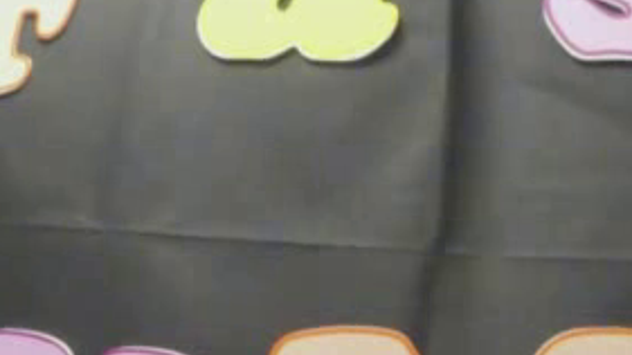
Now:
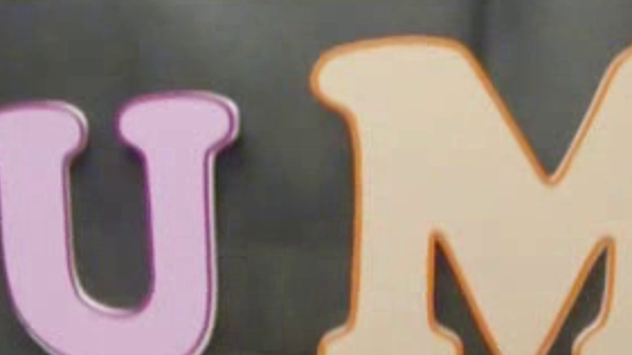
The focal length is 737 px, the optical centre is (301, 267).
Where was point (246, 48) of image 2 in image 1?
[218, 312]
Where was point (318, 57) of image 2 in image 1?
[278, 338]
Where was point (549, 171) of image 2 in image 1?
out of view
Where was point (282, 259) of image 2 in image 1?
out of view
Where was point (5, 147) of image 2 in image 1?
out of view
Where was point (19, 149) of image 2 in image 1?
out of view
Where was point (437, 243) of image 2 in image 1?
out of view
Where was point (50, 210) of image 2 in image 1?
out of view
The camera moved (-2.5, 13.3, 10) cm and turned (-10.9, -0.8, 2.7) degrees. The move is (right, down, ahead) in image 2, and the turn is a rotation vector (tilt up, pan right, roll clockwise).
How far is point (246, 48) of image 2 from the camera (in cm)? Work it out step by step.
Same point in image 1: (218, 312)
Lens distortion: too large to triangulate
Depth ≈ 62.9 cm
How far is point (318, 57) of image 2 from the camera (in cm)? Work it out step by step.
Same point in image 1: (278, 338)
Lens distortion: too large to triangulate
Depth ≈ 60.8 cm
